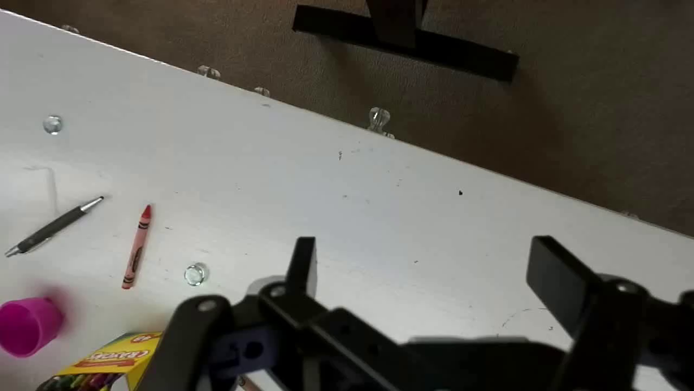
Query: Quick check: how far is the pen at pixel <57, 225> from the pink crayon at pixel <136, 247>? (in centimeters)
Result: ~9.0 cm
Query: How much distance lies between the spot at <200, 29> and the spot at <522, 42>, point to point? (in centimeters)
Result: ~100.0 cm
Query: please estimate depth for the pen at pixel <57, 225>
(in centimeters)
Result: ~41.7 cm
